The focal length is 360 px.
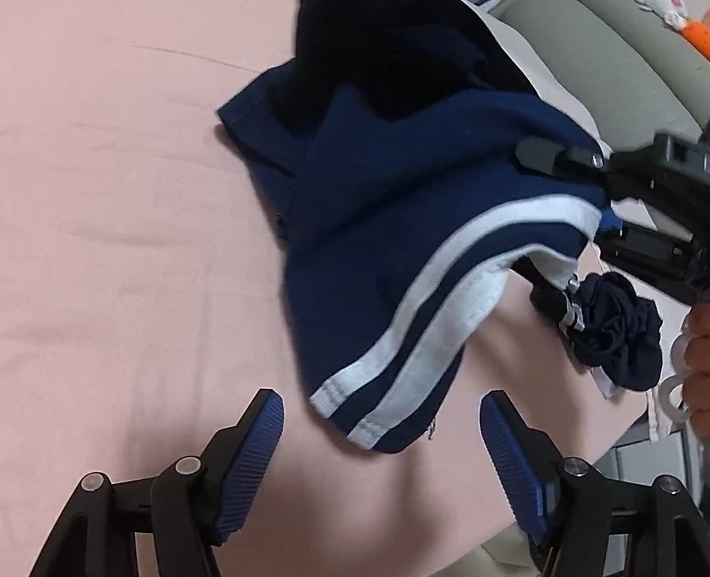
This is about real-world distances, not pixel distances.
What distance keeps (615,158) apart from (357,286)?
146 millimetres

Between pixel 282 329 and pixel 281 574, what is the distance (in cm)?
12.3

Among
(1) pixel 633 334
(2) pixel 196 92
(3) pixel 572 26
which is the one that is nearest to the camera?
(2) pixel 196 92

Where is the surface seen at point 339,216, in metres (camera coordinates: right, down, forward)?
(-0.008, -0.036, 0.175)

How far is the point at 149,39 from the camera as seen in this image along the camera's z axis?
0.213m

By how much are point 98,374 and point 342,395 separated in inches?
4.42

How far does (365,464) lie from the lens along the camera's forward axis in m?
0.167

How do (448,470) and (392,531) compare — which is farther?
(448,470)

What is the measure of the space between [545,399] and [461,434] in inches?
4.40

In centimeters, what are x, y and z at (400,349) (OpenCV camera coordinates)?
(2.0, 2.7, 15.4)

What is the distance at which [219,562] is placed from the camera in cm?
10.9

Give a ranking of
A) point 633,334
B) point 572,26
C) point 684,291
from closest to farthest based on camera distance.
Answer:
point 684,291 < point 633,334 < point 572,26

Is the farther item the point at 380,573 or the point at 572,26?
the point at 572,26

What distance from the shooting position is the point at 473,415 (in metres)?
0.217

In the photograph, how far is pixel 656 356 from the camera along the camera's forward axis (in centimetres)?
30.1

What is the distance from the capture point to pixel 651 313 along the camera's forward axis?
0.306 meters

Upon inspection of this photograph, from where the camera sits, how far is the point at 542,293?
31.3 cm

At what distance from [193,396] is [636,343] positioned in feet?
1.399

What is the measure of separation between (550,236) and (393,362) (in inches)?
3.57

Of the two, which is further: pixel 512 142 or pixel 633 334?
pixel 633 334

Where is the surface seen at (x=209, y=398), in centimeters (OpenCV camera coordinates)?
(-6.5, 4.8, 14.3)

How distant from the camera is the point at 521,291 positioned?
311 mm

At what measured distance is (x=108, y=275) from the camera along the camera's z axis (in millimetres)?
139
